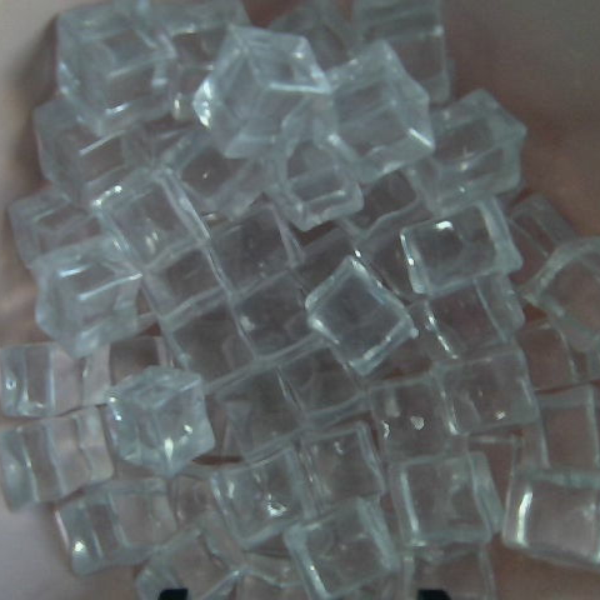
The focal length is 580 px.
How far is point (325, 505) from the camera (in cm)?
16.7
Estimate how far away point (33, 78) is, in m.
0.142
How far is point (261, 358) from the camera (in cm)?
16.8
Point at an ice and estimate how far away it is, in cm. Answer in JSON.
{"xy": [565, 513], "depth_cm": 15.1}
